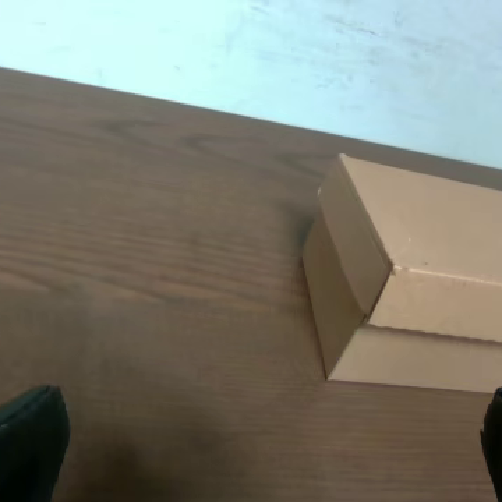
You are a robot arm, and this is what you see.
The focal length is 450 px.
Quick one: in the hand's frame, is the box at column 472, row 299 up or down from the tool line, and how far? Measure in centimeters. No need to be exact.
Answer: 7 centimeters down
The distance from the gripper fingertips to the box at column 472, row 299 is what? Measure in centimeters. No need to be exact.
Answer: about 20 centimeters
